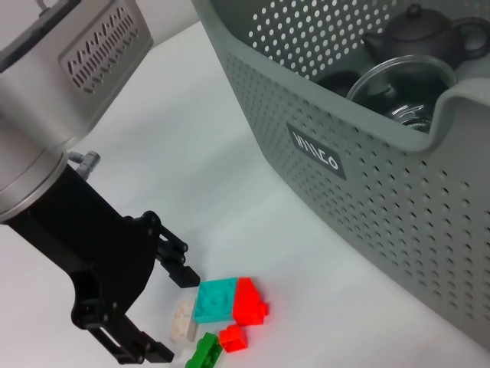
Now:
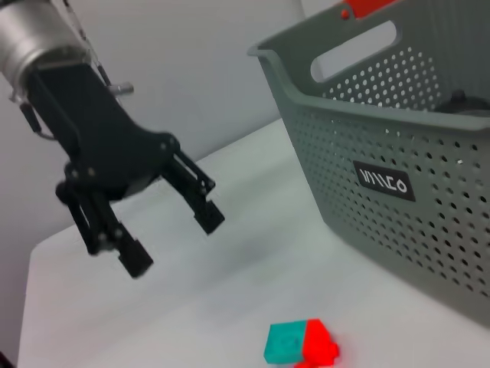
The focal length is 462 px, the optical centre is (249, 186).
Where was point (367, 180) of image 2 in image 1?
[301, 145]
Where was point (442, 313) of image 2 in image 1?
[370, 273]
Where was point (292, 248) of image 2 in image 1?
[230, 185]
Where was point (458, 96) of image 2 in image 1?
[413, 12]
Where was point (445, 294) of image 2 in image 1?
[373, 259]
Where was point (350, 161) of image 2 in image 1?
[283, 120]
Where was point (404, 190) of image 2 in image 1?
[336, 167]
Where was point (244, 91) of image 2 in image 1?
out of view
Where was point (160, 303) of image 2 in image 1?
hidden
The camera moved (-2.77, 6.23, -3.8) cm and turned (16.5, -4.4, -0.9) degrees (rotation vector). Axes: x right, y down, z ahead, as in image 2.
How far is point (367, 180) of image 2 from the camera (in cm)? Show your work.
Same point in image 1: (301, 145)
Lens distortion: small
Without the rotation = (301, 145) rotated by (-16.5, 4.4, 0.9) degrees = (338, 281)
Disparity in y = 281 - 180 = 101 px
Pixels from centre = 281 - 186 = 95 px
Depth = (focal length · move down - pixels from centre · move ahead) / disparity = (462 · 6.23 - 95 · (-3.8)) / 101 = (2878.26 - (-361)) / 101 = 3239.26 / 101 = 32.1 cm
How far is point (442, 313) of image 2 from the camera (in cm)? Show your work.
Same point in image 1: (370, 273)
Lens distortion: small
Without the rotation = (370, 273) rotated by (-16.5, 4.4, 0.9) degrees = (422, 430)
Disparity in y = 430 - 313 = 117 px
Pixels from centre = 430 - 186 = 244 px
Depth = (focal length · move down - pixels from centre · move ahead) / disparity = (462 · 6.23 - 244 · (-3.8)) / 117 = (2878.26 - (-927.2)) / 117 = 3805.46 / 117 = 32.5 cm
